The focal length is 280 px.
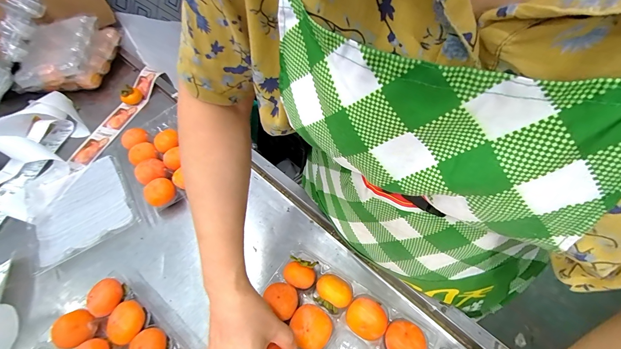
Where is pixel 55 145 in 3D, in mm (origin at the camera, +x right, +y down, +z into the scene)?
(-559, -64, 618)

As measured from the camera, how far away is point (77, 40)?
2.179 ft

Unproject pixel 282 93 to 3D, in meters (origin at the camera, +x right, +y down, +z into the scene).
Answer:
(-0.023, -0.068, 0.236)

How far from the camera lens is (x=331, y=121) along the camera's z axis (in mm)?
194

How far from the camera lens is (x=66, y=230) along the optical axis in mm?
492

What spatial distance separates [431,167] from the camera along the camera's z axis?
175 mm

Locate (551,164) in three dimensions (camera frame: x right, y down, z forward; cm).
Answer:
(12.0, -0.5, 14.1)

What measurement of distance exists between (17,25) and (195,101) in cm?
65.3

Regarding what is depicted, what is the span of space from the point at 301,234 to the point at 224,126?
9.48 inches

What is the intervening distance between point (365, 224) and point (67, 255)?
1.576ft

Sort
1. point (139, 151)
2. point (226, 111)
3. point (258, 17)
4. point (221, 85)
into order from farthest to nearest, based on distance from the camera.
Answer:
point (139, 151) > point (226, 111) > point (221, 85) > point (258, 17)

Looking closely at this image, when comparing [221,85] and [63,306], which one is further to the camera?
[63,306]

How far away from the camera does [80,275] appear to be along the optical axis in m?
0.458

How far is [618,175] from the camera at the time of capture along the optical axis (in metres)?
0.136

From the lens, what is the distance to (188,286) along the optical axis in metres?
0.438

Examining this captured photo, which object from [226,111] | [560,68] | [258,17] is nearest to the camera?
[560,68]

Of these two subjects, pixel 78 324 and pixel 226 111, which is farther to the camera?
pixel 78 324

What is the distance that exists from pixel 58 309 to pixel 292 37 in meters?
0.539

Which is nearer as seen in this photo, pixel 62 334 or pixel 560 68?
pixel 560 68

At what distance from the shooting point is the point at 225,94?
28.8 centimetres

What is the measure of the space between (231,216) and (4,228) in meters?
0.526

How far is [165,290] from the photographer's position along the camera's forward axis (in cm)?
43.7

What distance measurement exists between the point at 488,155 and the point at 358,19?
0.362 ft
